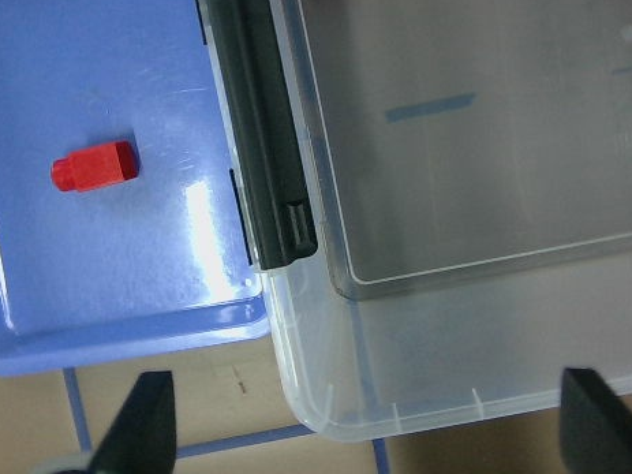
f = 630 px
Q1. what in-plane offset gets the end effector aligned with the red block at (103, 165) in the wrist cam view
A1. 7.0 inches left; 0.4 inches up

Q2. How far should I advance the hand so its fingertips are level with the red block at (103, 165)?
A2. Approx. 12.5 inches

